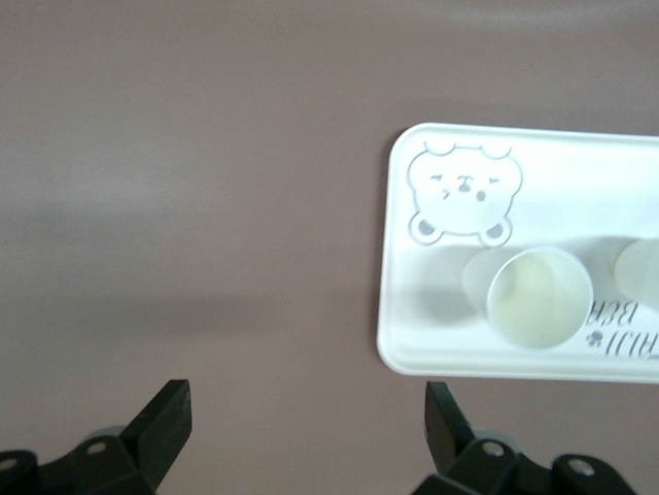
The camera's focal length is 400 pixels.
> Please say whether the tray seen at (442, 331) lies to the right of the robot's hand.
yes
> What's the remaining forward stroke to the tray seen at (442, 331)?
about 20.2 centimeters
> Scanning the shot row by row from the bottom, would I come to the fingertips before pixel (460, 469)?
no
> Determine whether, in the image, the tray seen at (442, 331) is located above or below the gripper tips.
above
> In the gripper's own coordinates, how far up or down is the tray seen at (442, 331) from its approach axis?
down by 2.9 centimeters
